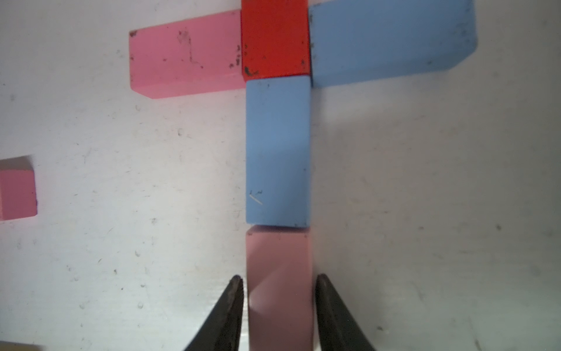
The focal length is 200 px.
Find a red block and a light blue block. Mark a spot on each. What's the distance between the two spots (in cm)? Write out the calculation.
Red block: at (275, 29), depth ≈ 8.5 cm
Light blue block: at (277, 98), depth ≈ 8.5 cm
Offset across the image ≈ 2.7 cm
Depth offset = 8.5 − 8.5 = 0.0 cm
Straight-line distance = √(offset across the image² + depth offset²) = √(2.7² + 0.0²) = 2.7 cm
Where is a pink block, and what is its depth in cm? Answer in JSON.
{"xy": [184, 55], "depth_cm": 9.4}
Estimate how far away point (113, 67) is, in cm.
11.9
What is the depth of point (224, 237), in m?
0.107
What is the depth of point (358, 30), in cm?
7.9
